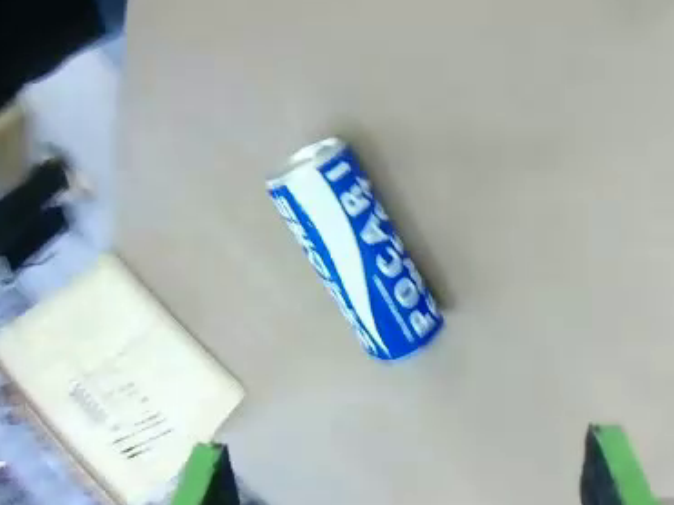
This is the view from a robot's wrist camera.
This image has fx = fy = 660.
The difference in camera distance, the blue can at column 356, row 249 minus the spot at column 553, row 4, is 5 in.
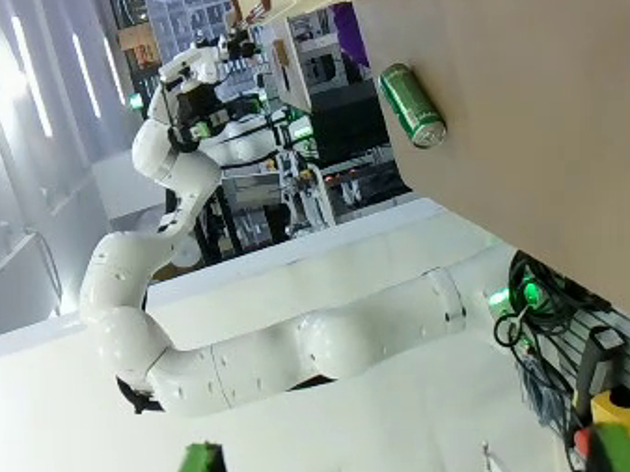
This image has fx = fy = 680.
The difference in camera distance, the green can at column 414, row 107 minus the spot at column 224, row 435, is -47 in.
